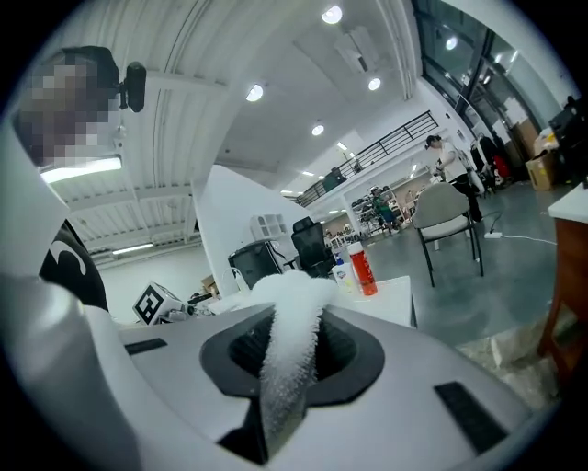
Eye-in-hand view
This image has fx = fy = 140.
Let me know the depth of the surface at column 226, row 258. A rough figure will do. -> 77 in
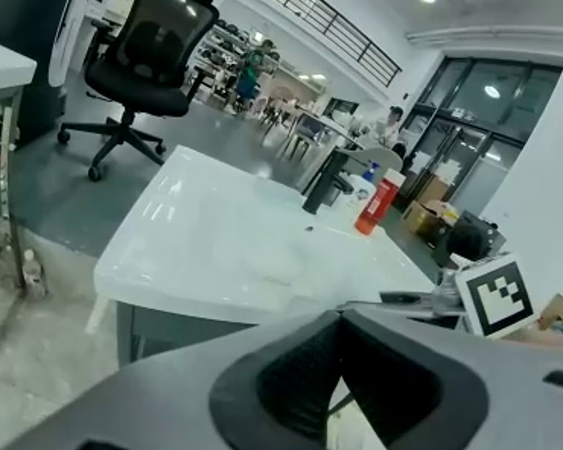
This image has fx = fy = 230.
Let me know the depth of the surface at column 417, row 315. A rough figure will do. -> 7 in
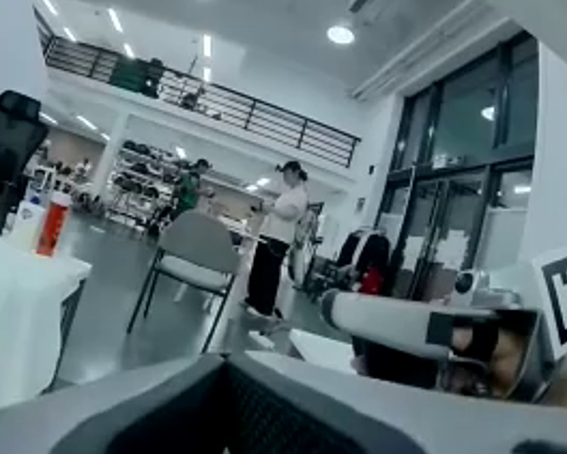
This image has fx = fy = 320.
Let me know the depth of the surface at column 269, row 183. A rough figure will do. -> 276 in
